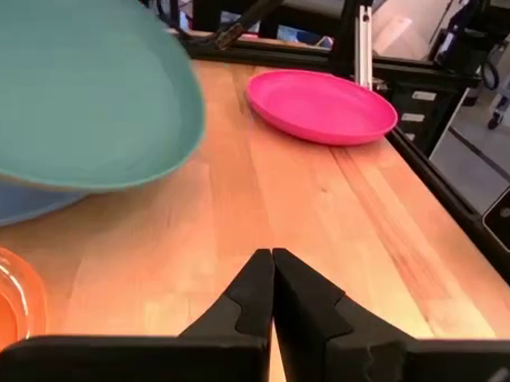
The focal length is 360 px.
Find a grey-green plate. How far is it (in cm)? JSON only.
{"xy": [38, 86], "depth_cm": 25.0}
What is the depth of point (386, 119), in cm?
45.3
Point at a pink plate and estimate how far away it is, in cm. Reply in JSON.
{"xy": [310, 102], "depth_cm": 49.2}
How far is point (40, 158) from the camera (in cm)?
22.7
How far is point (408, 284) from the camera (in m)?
0.27
